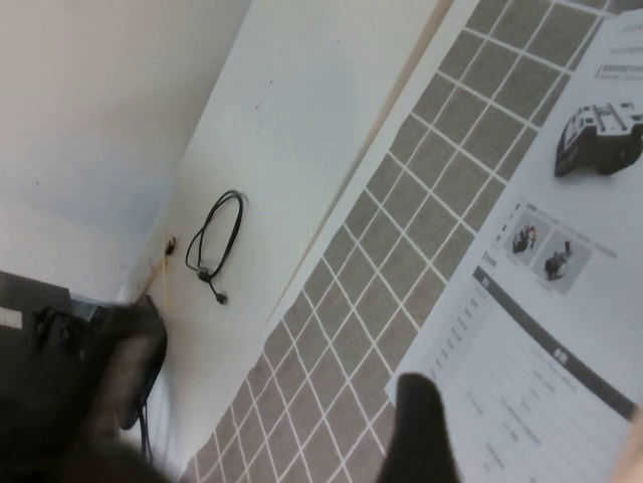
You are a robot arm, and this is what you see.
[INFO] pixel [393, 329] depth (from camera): 477mm
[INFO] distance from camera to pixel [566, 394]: 319mm
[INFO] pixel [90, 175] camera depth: 1498mm
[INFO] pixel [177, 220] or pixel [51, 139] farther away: Pixel [51, 139]
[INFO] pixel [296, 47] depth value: 875mm
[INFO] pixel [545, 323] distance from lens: 346mm
